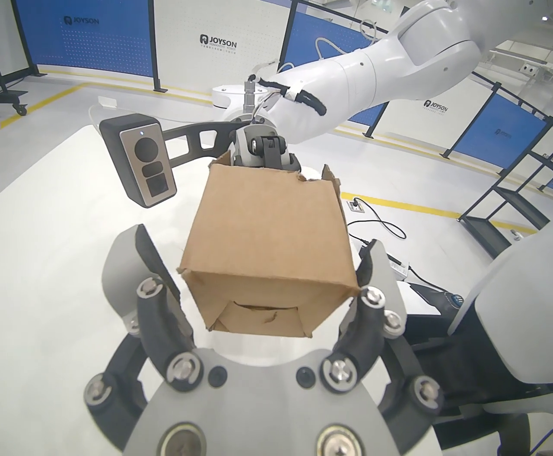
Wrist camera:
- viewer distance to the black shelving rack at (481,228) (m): 1.71
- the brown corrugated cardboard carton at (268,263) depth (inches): 3
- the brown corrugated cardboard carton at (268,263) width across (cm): 7
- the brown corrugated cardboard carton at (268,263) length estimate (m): 0.11
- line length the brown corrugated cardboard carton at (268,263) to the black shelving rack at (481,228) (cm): 251
